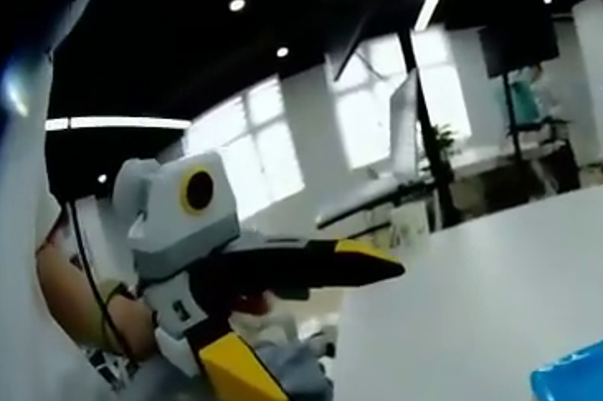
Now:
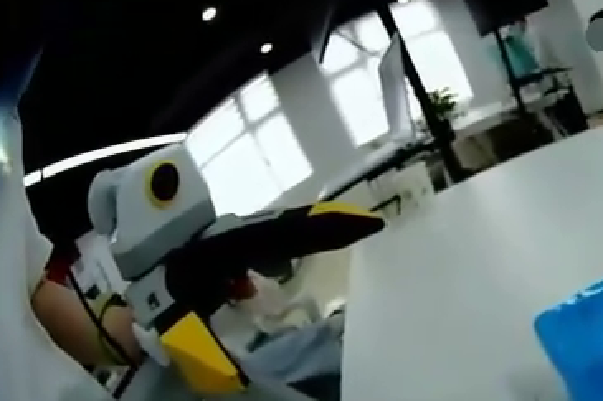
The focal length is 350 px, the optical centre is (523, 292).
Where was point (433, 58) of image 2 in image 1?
[439, 92]
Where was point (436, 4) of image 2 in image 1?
[451, 37]
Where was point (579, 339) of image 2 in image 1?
[568, 392]
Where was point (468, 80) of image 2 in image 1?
[469, 118]
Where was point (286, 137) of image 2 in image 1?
[285, 147]
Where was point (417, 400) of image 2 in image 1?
out of view
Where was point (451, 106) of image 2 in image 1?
[449, 143]
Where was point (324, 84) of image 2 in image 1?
[330, 100]
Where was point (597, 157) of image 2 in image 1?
[588, 218]
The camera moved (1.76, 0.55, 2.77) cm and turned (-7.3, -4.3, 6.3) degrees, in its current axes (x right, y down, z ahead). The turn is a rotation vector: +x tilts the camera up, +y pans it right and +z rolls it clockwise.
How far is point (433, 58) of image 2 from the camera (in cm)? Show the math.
Match in image 1: (439, 92)
Lens distortion: too large to triangulate
Depth ≈ 342.7 cm
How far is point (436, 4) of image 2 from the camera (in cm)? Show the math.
Match in image 1: (451, 37)
Lens distortion: too large to triangulate
Depth ≈ 308.9 cm
